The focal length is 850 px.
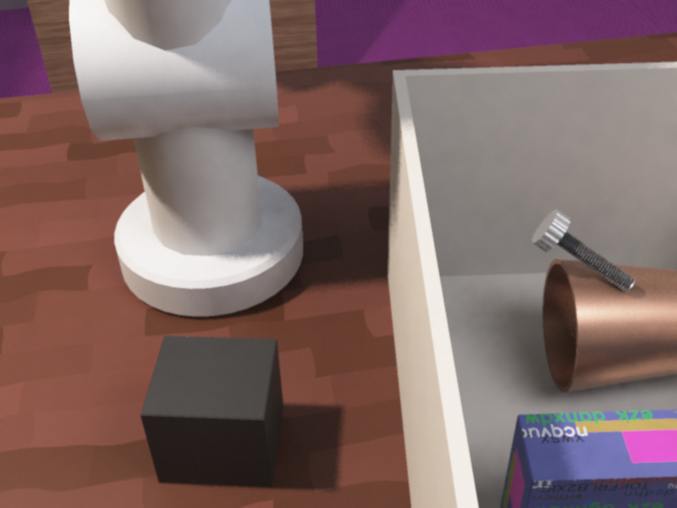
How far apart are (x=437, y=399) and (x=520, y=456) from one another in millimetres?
101

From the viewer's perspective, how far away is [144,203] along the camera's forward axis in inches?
25.57

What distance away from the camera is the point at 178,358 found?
489mm

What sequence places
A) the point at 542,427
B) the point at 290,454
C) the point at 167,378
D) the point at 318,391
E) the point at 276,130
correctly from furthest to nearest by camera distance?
the point at 276,130
the point at 318,391
the point at 290,454
the point at 167,378
the point at 542,427

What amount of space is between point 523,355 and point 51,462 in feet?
1.010

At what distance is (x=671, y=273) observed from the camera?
1.702ft

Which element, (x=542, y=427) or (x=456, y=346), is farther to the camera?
(x=456, y=346)

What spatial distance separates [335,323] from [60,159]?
32.3 cm

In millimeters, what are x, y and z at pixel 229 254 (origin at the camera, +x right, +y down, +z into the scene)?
(-77, 0, 602)

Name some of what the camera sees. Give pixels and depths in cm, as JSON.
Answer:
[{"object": "box", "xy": [215, 411], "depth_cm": 46.0}, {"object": "bolt", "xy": [596, 262], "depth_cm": 49.2}]

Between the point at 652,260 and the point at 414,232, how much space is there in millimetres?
282

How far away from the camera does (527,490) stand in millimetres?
407

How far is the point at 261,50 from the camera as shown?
0.495 metres

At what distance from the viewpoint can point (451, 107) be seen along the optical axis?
534 millimetres

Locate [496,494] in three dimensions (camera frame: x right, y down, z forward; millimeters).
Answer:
(91, 138, 487)

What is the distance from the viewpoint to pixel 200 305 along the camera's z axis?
1.945 ft

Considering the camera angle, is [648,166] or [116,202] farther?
[116,202]

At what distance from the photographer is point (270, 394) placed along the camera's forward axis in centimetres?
47.8
